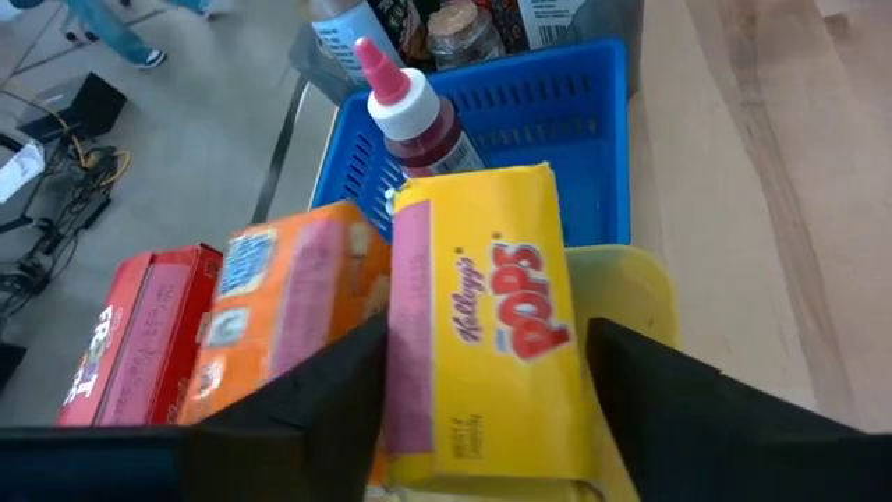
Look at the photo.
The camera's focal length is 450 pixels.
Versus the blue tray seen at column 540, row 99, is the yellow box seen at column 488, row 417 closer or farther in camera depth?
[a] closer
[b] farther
a
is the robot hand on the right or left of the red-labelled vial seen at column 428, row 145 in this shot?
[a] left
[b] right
b
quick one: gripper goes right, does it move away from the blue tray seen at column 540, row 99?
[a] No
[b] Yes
a
